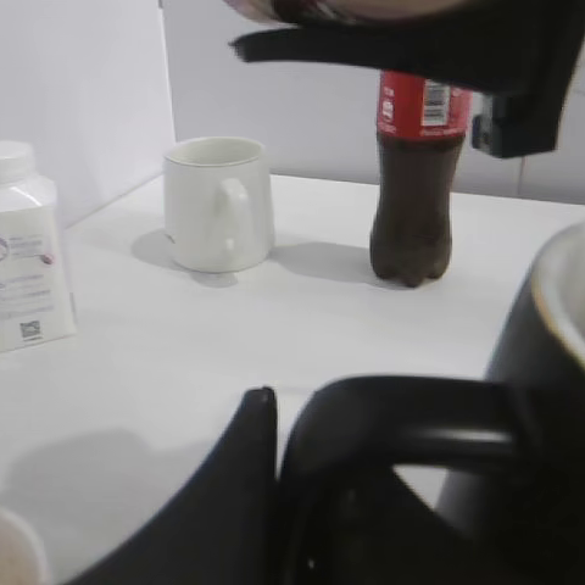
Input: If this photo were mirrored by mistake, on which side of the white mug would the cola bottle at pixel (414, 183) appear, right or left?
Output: Left.
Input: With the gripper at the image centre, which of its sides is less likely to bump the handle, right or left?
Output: Left.
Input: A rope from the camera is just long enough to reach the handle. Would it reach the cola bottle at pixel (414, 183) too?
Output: No.
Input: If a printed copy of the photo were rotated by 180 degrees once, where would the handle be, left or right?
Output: Left.
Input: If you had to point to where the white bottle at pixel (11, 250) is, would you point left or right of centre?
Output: Left.
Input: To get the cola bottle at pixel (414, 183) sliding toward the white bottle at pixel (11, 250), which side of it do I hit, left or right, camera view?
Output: Right.
